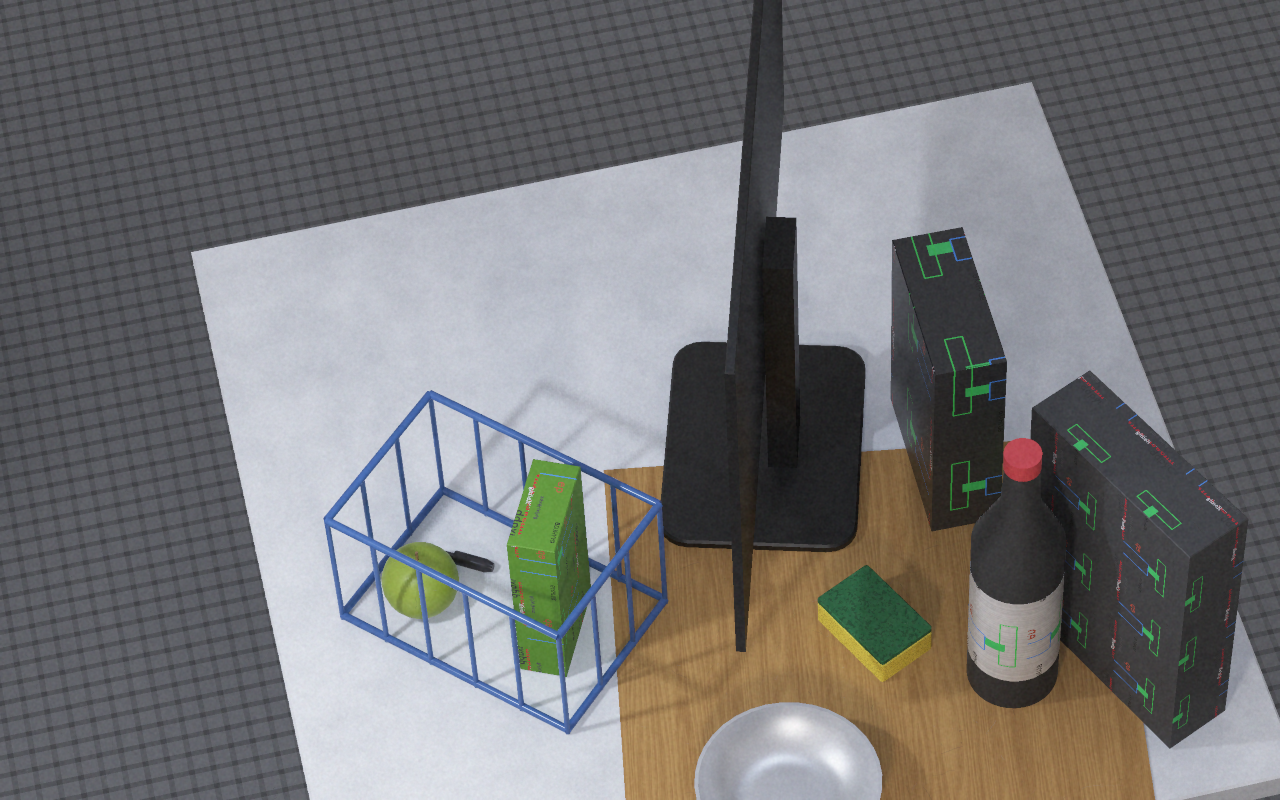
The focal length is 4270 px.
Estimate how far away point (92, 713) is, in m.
4.377
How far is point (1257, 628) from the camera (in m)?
4.383
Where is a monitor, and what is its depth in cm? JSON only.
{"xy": [767, 381], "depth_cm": 358.9}
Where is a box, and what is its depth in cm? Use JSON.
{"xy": [1141, 558], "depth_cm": 336.1}
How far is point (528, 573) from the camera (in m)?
3.461
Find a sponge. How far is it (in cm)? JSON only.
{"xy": [874, 623], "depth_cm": 355.3}
